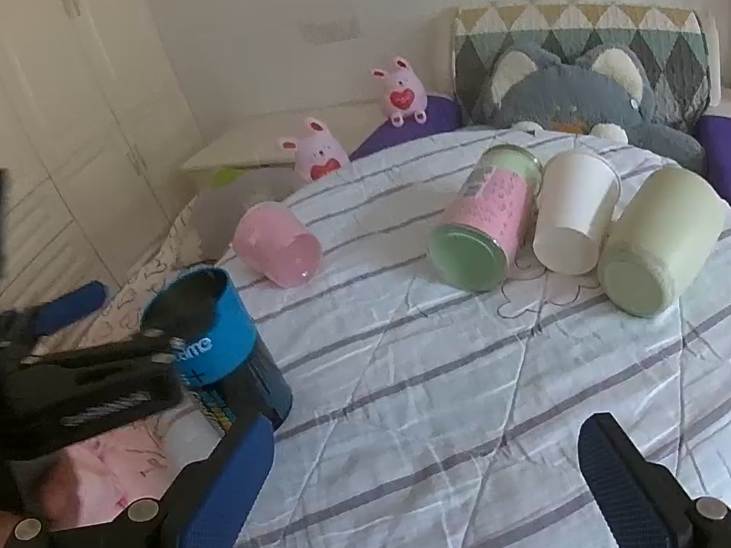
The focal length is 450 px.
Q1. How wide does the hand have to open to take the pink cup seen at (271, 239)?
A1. 60 mm

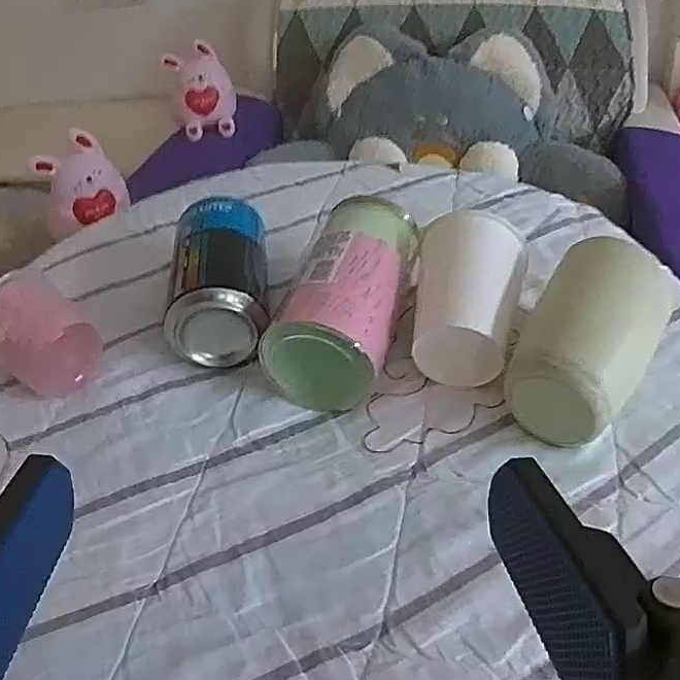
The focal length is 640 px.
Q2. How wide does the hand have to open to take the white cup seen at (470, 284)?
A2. 56 mm

